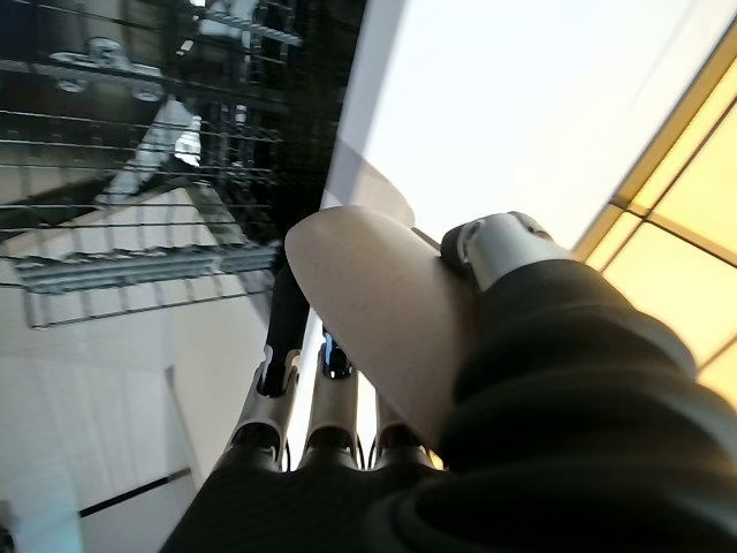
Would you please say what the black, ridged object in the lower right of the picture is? It is a finger of the robotic hand, most likely the thumb, with a metallic section near its tip.
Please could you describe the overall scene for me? A black and metallic robotic hand is holding a smooth, rounded beige object in front of a bright white surface. On the left there is metal wire mesh or a wire basket against a dark area, with pale surfaces below it. A yellow surface divided by dark lines is on the right, and the whole view appears tilted.
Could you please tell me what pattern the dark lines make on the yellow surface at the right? A grid of large panels
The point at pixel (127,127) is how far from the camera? Depth: 410 millimeters.
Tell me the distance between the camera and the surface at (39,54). About 321 millimeters.
